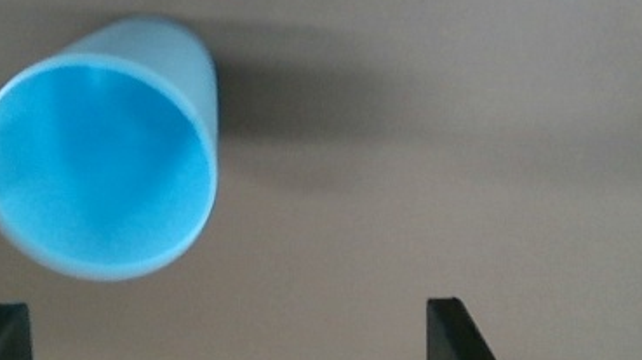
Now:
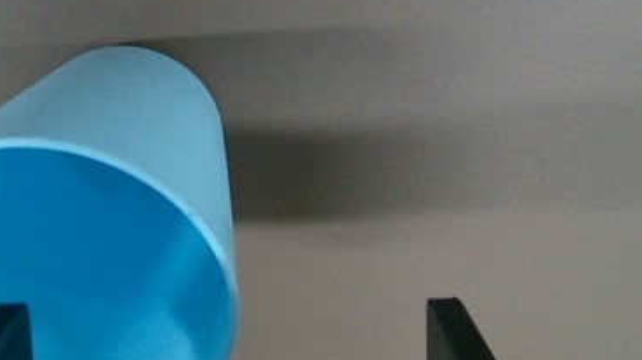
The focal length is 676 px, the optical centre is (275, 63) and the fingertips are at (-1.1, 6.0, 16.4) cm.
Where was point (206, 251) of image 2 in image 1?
[200, 154]
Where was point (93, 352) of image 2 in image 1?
[115, 212]
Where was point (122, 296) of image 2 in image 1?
[137, 183]
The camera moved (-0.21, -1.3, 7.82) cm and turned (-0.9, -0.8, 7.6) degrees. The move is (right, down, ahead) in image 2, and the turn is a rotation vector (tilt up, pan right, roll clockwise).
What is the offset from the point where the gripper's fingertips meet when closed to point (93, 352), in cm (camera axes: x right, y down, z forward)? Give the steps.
In image 1: (115, 212)
Lens distortion: small
With the camera's turn undone = (115, 212) rotated by (0.9, 0.8, -7.6) degrees = (146, 220)
Disparity in y = 220 - 352 = -132 px
Pixels from centre = 220 - 63 = 157 px
Depth = (focal length * move down - pixels from centre * move ahead) / disparity = (676 * (-1.3) - 157 * 7.82) / (-132) = (-878.8 - 1227.74) / (-132) = -2106.54 / (-132) = 16.0 cm
Right of the camera = (x - centre x) * depth / focal length = (93 - 275) * 16.0 / 676 = -4.3 cm
Down from the camera = (y - centre y) * depth / focal length = (352 - 63) * 16.0 / 676 = 6.8 cm
From the fingertips = (right, down, depth) - fingertips = (-4.3, 6.8, 16.0) - (-1.1, 6.0, 16.4) = (-3.2, 0.8, -0.4) cm
Between the fingers? maybe
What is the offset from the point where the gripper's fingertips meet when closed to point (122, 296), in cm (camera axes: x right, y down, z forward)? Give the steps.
In image 1: (137, 183)
Lens distortion: small
With the camera's turn undone = (137, 183) rotated by (0.9, 0.8, -7.6) degrees = (163, 188)
Disparity in y = 188 - 296 = -108 px
Pixels from centre = 188 - 63 = 125 px
Depth = (focal length * move down - pixels from centre * move ahead) / disparity = (676 * (-1.3) - 125 * 7.82) / (-108) = (-878.8 - 977.5) / (-108) = -1856.3 / (-108) = 17.2 cm
Right of the camera = (x - centre x) * depth / focal length = (122 - 275) * 17.2 / 676 = -3.9 cm
Down from the camera = (y - centre y) * depth / focal length = (296 - 63) * 17.2 / 676 = 5.9 cm
From the fingertips = (right, down, depth) - fingertips = (-3.9, 5.9, 17.2) - (-1.1, 6.0, 16.4) = (-2.8, -0.1, 0.8) cm
Between the fingers? maybe
